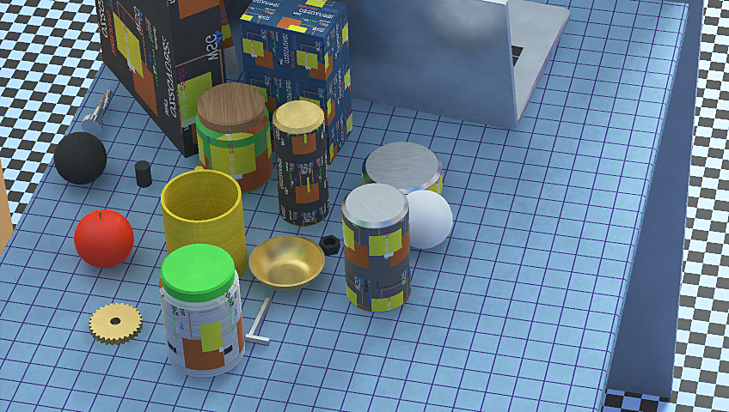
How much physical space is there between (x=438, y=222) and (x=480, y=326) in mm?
122

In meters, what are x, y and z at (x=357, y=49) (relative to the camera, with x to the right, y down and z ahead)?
(-0.008, -0.170, 2.467)

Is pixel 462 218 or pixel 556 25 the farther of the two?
pixel 556 25

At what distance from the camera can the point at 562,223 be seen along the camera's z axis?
2376mm

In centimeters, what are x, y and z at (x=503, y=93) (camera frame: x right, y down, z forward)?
(14.9, -12.1, 244.3)

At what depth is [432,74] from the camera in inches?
96.78

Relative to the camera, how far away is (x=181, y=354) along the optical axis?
7.228 feet

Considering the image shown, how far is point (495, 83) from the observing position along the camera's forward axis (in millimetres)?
2435

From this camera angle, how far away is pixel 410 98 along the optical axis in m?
2.51

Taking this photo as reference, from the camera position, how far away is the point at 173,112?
96.51 inches

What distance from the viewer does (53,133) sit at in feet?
12.14

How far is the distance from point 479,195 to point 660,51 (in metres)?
0.32

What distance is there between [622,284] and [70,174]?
0.60 metres

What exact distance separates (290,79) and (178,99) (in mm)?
123

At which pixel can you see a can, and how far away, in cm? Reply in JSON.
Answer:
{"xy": [404, 167], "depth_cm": 239.7}

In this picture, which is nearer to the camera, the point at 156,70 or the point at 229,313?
the point at 229,313

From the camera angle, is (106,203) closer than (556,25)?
Yes

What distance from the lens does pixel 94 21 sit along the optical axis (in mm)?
3925
